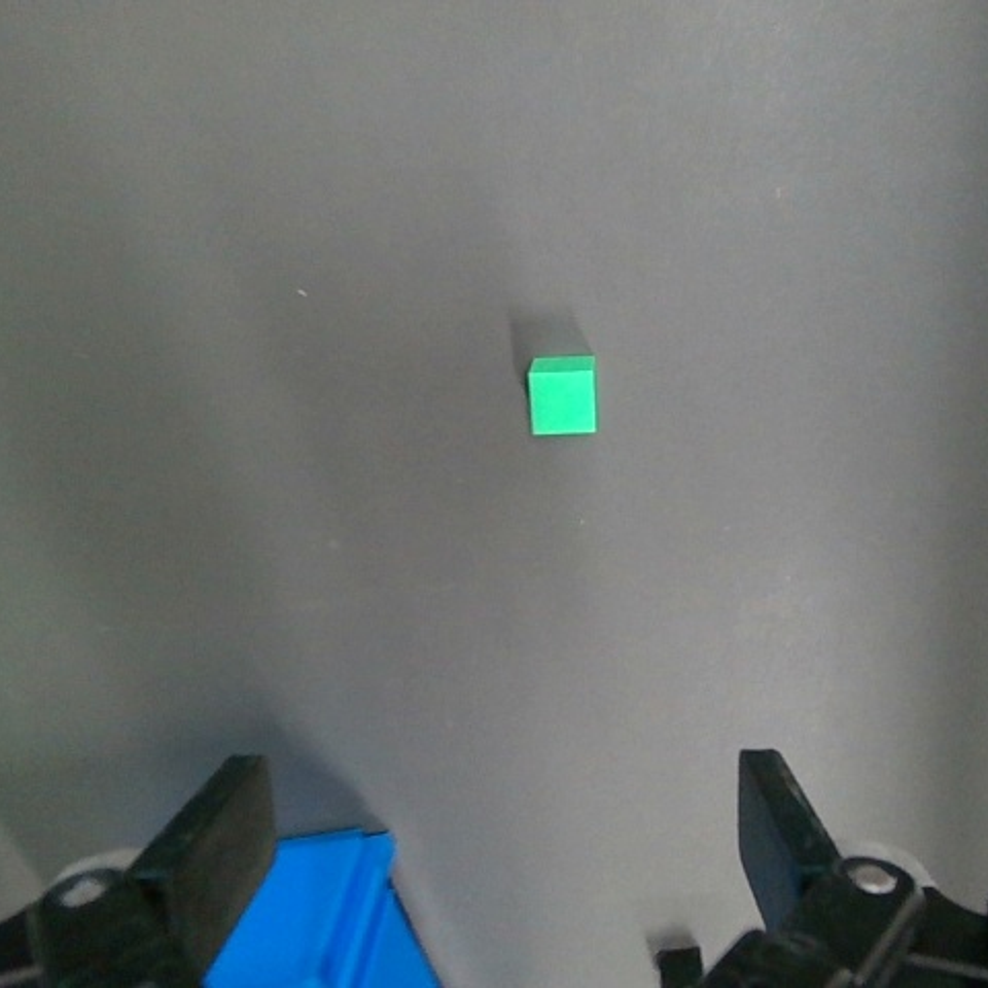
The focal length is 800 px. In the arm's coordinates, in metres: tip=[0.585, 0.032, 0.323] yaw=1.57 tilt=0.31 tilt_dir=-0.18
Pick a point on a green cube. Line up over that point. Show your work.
Green cube: at (562, 381)
Spot straight below the gripper: (568, 408)
Error right in the picture ≈ -0.003 m
Error up in the picture ≈ 0.016 m
Picture right, in the arm's axes = (cos(yaw), sin(yaw)) = (cos(1.57), sin(1.57)) = (0.001, 1.000)
Picture up, in the arm's axes = (-sin(yaw), cos(yaw)) = (-1.000, 0.001)
Move = error right × picture right + error up × picture up = -0.003 × (0.001, 1.000) + 0.016 × (-1.000, 0.001) = (-0.016, -0.003) m
Goal = tip + move = (0.585, 0.032) + (-0.016, -0.003) = (0.569, 0.029) m
Length of the move = √((-0.016)² + (-0.003)²) = 0.016 m
Lined up already (within 0.02 m)? 0.016 < 0.02, so yes
